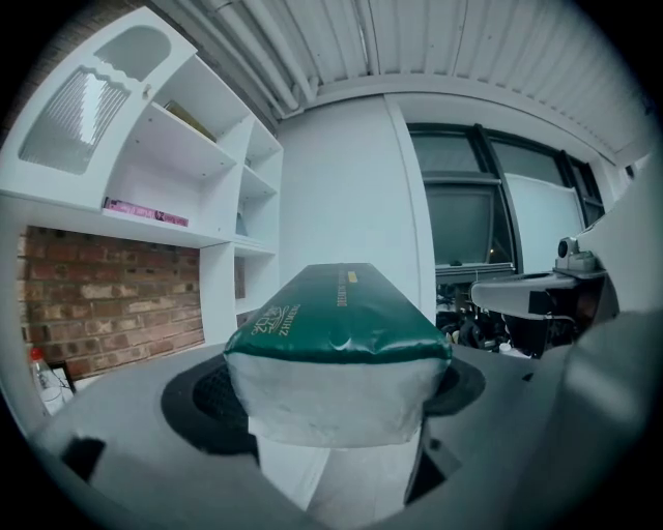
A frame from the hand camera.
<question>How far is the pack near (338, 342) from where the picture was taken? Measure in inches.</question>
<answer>2.5</answer>
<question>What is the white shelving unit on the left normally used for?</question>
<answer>It is used for storing or displaying things such as books.</answer>
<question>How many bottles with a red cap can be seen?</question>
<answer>There is one bottle with a red cap.</answer>
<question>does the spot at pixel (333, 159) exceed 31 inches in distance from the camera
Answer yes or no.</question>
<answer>yes</answer>
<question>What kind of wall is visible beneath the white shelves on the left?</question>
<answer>A brick wall.</answer>
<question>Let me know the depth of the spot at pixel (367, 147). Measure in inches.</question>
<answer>39.4</answer>
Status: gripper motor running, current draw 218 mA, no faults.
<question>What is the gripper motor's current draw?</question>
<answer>218 mA.</answer>
